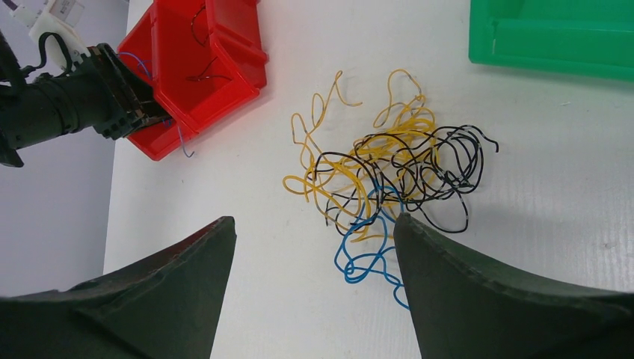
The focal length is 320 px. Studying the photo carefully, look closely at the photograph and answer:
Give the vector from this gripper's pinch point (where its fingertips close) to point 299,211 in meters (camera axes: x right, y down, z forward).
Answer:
(-0.018, 0.012, 0.186)

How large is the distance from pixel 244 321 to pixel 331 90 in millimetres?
277

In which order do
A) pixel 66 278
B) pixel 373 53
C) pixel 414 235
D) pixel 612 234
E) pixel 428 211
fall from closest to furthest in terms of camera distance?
pixel 414 235
pixel 612 234
pixel 428 211
pixel 373 53
pixel 66 278

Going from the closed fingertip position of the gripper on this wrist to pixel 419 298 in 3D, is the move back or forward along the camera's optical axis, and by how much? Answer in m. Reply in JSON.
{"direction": "back", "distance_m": 0.035}

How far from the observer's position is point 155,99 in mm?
399

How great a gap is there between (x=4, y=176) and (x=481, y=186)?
0.780 metres

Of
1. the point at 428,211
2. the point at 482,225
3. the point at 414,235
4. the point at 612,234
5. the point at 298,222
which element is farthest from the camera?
the point at 298,222

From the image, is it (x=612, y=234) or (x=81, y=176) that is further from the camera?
(x=81, y=176)

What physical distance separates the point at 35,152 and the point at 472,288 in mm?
808

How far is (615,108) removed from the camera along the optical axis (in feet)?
0.618

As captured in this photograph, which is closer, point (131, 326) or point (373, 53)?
point (131, 326)

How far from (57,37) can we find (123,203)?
1.165 feet

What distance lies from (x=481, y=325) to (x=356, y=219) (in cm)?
22.1

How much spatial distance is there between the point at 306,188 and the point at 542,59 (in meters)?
0.219

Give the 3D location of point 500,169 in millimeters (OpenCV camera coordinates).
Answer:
(127, -9, 223)

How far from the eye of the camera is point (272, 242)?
0.356 m

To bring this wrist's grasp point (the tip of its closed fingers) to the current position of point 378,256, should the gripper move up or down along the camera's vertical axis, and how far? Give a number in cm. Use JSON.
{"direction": "down", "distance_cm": 4.5}

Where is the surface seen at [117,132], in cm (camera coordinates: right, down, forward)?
(-24.6, -6.1, 39.4)

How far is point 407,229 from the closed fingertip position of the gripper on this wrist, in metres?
0.042

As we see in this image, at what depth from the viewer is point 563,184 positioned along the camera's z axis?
0.200 meters

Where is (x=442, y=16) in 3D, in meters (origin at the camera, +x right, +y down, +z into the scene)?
(0.101, -0.134, 0.260)

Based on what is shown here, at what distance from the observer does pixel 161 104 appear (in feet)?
1.312

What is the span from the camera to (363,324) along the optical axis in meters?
0.278

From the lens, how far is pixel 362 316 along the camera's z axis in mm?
279

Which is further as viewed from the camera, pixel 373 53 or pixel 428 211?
pixel 373 53

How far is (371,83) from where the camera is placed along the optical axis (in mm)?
296

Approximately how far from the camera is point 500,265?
86mm
